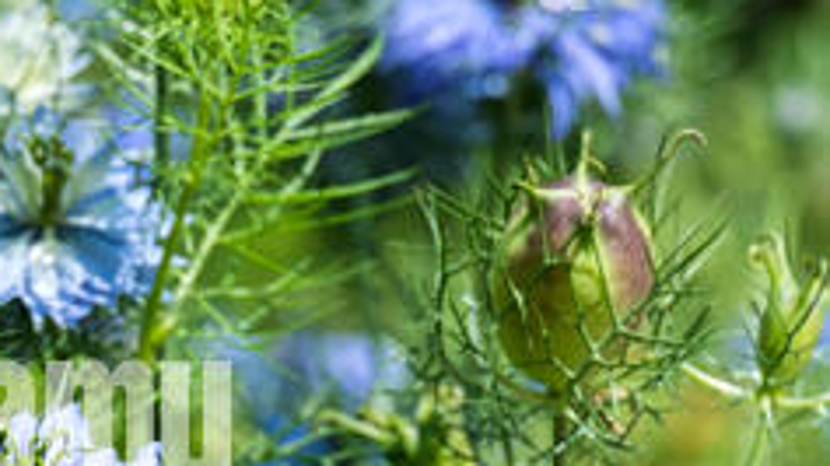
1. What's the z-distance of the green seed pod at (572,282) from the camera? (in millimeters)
Approx. 380 millimeters
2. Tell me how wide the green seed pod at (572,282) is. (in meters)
Approx. 0.018 meters
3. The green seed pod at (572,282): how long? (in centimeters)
Approx. 2.6 centimeters
